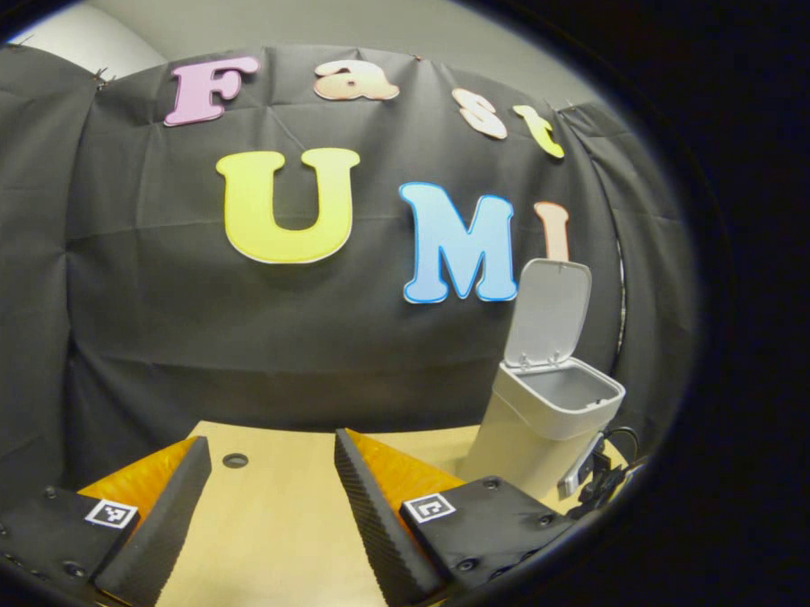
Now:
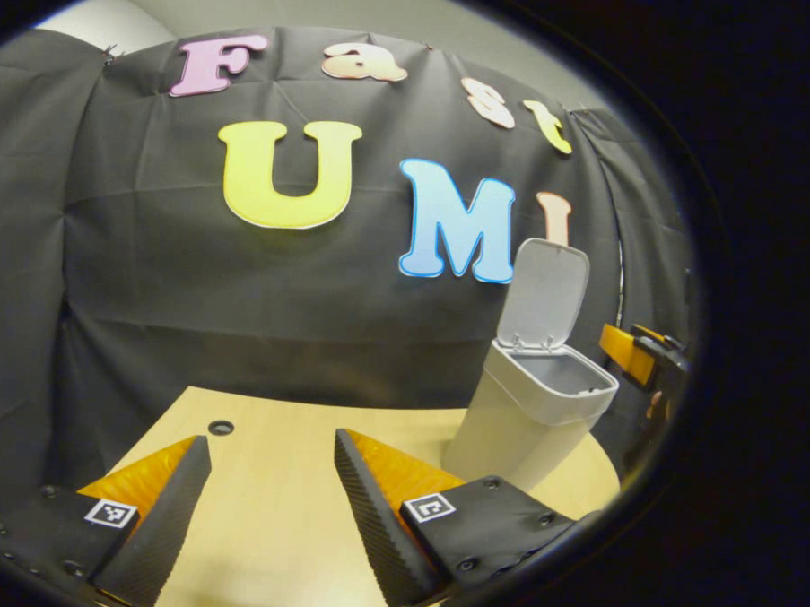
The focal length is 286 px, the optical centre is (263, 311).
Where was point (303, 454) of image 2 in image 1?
[317, 481]
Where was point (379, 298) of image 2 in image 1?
[386, 326]
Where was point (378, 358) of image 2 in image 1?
[387, 387]
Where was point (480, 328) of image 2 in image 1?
[486, 347]
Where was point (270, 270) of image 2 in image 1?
[274, 307]
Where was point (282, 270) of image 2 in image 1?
[285, 306]
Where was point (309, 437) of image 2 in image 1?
[318, 468]
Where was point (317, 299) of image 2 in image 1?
[323, 333]
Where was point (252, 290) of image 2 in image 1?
[257, 328]
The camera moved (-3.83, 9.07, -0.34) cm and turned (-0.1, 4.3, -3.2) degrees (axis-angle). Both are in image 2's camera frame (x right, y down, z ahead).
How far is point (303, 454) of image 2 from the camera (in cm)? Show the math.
In image 1: (317, 481)
Lens distortion: too large to triangulate
Estimated depth ≈ 48.0 cm
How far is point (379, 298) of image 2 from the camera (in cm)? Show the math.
In image 1: (386, 326)
Lens distortion: too large to triangulate
Estimated depth ≈ 60.0 cm
